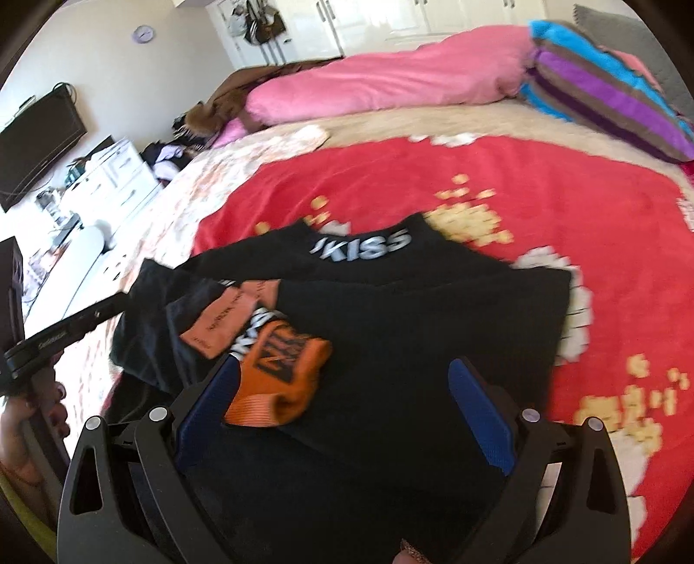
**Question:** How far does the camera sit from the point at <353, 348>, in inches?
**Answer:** 7.3 inches

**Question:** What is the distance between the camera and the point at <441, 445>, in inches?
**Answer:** 4.9 inches

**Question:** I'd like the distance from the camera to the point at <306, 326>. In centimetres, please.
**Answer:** 20.6 centimetres

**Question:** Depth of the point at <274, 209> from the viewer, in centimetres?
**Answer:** 33.4 centimetres

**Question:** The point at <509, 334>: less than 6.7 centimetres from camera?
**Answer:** No

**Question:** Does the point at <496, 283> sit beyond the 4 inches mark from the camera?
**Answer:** Yes

